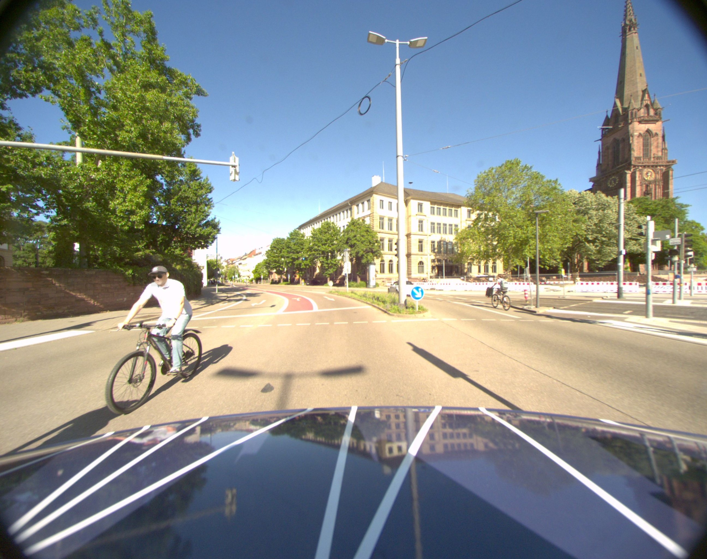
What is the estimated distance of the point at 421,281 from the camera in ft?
148

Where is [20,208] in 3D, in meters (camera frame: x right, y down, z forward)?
(-12.97, -2.85, 9.64)

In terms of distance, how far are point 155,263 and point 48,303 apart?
744 centimetres

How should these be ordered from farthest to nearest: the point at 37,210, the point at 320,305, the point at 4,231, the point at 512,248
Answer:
1. the point at 512,248
2. the point at 320,305
3. the point at 37,210
4. the point at 4,231

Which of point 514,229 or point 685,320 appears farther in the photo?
point 514,229

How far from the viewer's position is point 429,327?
8222mm

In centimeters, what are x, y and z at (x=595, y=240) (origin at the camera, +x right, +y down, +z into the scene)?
(4089, -704, 4225)

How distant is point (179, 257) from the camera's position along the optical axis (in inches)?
1086

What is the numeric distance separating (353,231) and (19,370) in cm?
4365

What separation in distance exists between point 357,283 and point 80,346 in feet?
131

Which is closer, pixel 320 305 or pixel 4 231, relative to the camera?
pixel 4 231

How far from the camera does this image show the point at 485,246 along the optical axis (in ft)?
132

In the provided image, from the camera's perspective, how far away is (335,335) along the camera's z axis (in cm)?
769

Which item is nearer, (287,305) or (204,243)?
(287,305)

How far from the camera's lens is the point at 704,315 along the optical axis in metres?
10.5

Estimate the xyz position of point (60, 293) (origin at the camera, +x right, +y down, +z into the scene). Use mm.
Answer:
(-13938, 503, 11738)

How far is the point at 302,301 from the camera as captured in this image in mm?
19613

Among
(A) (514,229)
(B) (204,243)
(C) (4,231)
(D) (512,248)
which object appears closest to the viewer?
(C) (4,231)

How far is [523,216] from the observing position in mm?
36579

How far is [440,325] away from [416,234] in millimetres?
49154

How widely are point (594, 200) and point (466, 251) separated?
69.6 ft

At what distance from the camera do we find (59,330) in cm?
975

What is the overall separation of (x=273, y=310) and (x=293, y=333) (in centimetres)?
701
